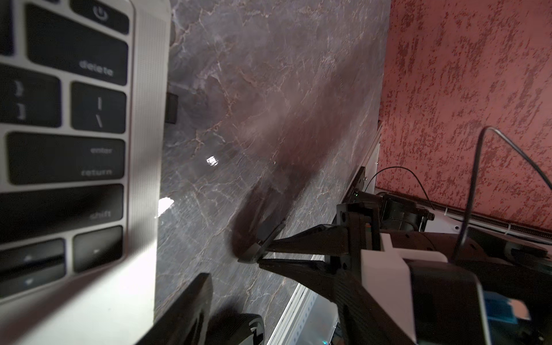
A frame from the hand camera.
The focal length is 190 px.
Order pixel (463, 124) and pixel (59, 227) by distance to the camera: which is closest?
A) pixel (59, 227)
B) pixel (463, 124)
A)
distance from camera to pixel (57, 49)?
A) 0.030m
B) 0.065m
B)
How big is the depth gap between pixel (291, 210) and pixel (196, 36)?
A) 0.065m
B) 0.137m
B)
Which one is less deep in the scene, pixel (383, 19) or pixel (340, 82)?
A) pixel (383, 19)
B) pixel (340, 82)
B)
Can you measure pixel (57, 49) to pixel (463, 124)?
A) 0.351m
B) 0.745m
B)
